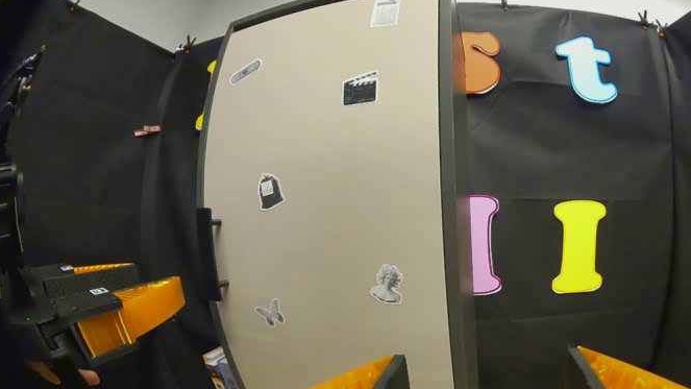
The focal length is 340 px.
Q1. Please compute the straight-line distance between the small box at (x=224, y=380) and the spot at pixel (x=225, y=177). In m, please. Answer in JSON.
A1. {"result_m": 0.423}

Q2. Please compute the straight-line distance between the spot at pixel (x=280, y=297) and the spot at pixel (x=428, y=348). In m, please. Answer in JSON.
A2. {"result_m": 0.207}

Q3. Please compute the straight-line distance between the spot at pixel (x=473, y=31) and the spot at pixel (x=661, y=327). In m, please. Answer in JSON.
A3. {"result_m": 1.093}

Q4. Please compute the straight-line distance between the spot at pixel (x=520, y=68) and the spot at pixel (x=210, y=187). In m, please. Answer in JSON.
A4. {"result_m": 0.779}

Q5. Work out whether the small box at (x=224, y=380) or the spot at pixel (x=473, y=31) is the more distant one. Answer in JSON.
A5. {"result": "spot at pixel (x=473, y=31)"}

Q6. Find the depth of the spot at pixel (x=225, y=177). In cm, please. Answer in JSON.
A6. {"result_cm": 48.1}

